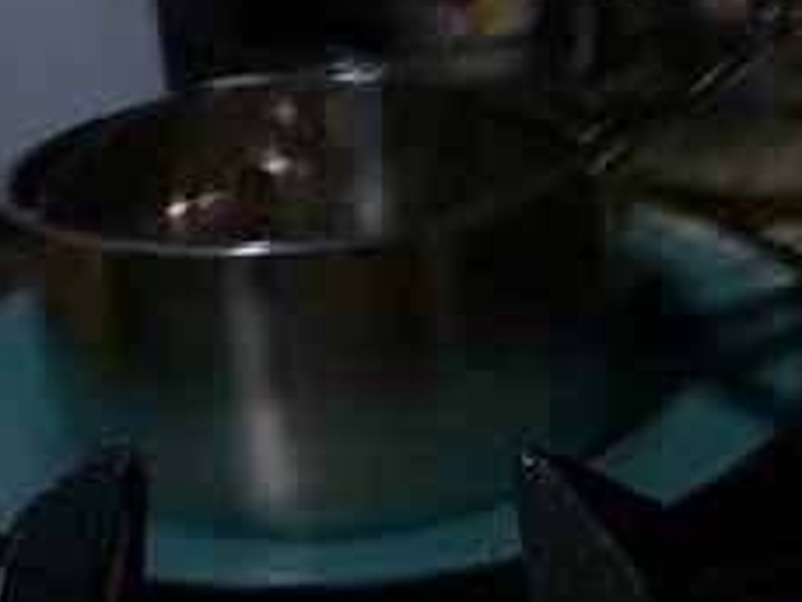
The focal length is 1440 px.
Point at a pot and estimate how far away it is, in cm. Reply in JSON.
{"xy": [334, 288], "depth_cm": 27.7}
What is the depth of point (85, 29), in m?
0.55
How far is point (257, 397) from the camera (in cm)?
28.8
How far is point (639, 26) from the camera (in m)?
0.46
